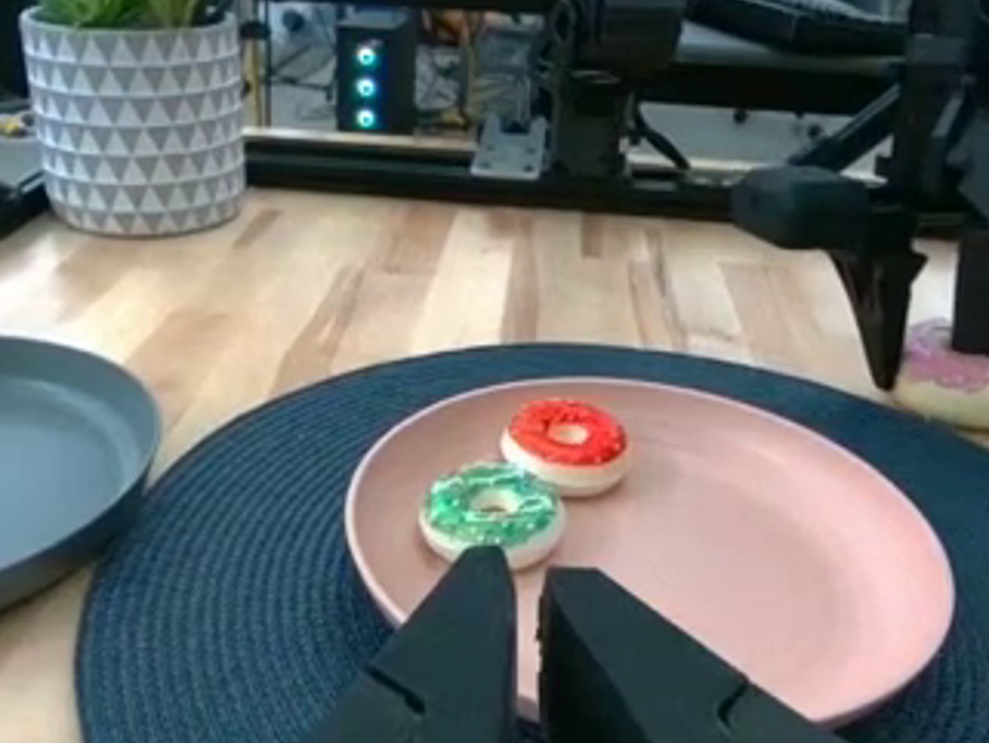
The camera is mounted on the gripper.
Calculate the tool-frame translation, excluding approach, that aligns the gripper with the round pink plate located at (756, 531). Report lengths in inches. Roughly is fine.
4 right; 4 down
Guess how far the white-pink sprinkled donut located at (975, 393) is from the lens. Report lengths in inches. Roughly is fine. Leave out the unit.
18
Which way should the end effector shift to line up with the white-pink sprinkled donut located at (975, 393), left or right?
right
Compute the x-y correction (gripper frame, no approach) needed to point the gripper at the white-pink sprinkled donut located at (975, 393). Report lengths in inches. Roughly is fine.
9 right; 4 down
